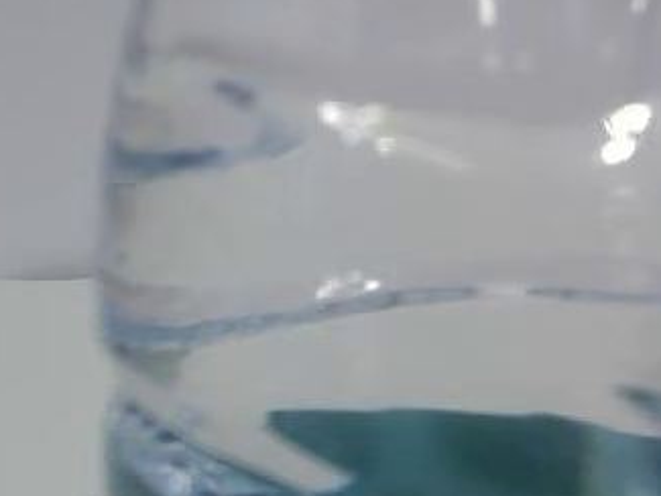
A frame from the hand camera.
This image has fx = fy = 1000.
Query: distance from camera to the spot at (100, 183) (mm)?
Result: 1007 millimeters
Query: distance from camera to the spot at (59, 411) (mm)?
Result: 736 millimeters
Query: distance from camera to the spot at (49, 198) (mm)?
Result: 985 millimeters
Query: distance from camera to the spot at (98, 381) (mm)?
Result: 786 millimeters
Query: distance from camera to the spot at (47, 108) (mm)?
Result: 957 millimeters
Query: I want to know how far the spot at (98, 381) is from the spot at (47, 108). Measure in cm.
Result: 30.1 centimeters
